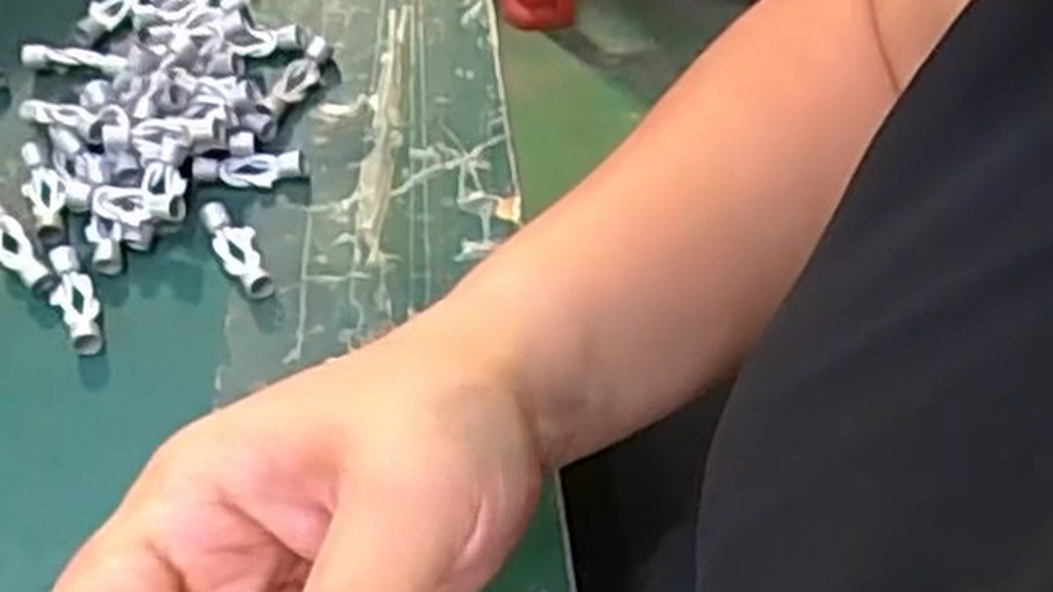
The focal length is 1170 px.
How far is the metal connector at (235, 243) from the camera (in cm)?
37.6
